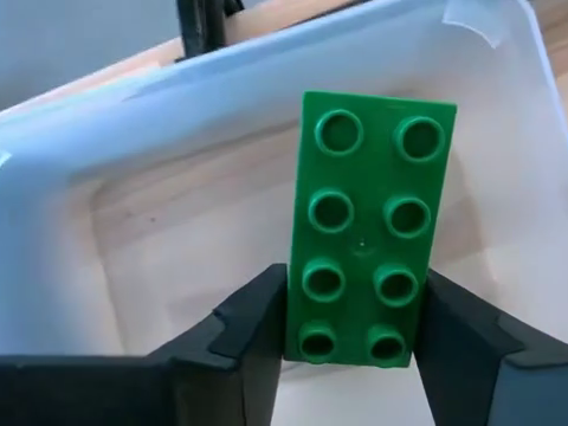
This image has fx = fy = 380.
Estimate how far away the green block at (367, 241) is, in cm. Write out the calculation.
Actual size ≈ 6.1 cm
Edge pixels: (357, 364), (380, 97)
Size in pixels = √((380 - 357)² + (364 - 97)²) = 268 px
Depth = focal length × actual size / size in pixels = 380 × 6.1 / 268 = 8.6 cm
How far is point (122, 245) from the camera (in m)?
0.178
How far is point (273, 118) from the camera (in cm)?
16.8
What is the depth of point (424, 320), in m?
0.086
